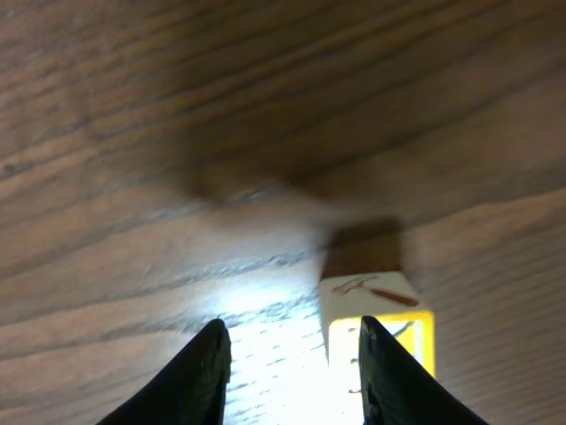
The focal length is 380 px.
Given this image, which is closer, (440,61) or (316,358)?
(440,61)

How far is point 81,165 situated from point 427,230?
0.123 m

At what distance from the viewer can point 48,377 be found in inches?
5.89

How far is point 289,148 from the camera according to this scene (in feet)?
0.429

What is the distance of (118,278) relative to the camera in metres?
0.141

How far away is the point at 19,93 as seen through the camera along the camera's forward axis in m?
0.127

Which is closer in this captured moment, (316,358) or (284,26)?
(284,26)

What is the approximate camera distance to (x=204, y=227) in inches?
5.37

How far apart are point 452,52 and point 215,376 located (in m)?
0.119

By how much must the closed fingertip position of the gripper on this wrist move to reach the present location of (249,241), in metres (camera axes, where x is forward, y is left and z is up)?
(0.043, 0.013, 0.024)

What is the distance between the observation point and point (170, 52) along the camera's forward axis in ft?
0.408

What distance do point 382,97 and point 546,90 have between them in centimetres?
5.5

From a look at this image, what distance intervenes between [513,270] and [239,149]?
0.109 metres

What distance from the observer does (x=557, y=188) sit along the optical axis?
132 millimetres

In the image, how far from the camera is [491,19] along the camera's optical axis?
12.1 cm

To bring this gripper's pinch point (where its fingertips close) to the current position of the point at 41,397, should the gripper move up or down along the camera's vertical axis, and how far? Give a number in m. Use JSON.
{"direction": "down", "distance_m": 0.039}

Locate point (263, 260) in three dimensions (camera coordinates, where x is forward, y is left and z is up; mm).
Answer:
(139, 7, -17)

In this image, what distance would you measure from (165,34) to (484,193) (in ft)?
0.394

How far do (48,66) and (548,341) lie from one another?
205 mm

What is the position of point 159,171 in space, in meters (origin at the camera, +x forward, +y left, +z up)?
(0.132, 0.043, 0.014)

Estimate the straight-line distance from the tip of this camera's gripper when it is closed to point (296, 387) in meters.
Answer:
0.065

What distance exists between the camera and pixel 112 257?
0.139 meters

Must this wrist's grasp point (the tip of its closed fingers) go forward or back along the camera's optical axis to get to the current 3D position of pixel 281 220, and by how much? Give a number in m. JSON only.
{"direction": "forward", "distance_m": 0.041}

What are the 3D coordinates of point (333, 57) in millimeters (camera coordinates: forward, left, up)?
(124, -16, 51)
